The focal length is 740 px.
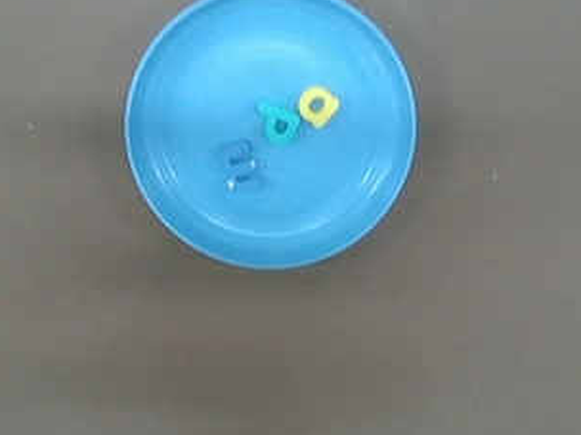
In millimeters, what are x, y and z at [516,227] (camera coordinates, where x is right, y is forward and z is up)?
(166, 558, -8)

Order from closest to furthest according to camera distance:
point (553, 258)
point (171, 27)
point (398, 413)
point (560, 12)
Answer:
1. point (171, 27)
2. point (560, 12)
3. point (553, 258)
4. point (398, 413)

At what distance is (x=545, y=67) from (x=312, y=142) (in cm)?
16.8

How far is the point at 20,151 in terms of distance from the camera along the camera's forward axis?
0.523m

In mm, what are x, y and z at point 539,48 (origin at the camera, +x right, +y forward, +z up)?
(170, 517, 116)

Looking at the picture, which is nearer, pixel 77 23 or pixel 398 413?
pixel 77 23

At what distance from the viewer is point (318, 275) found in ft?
1.850

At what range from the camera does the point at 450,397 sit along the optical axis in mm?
603

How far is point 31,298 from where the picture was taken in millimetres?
560

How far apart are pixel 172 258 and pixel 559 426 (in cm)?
34.3

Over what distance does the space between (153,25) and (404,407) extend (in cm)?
35.5

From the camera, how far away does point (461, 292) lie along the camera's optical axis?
0.573m

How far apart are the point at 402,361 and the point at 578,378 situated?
14.2 cm

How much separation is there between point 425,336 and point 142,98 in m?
0.282

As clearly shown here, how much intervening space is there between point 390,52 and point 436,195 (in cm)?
11.6

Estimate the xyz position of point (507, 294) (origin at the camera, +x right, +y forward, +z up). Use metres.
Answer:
(0.164, 0.575, -0.059)

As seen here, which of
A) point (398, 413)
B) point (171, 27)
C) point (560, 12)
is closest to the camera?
point (171, 27)

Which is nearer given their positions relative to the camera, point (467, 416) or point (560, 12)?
point (560, 12)

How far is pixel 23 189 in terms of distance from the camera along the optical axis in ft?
1.745

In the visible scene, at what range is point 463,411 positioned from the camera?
0.607 m

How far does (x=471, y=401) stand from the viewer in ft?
1.984

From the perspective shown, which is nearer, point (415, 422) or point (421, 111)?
point (421, 111)

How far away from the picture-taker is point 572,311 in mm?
582
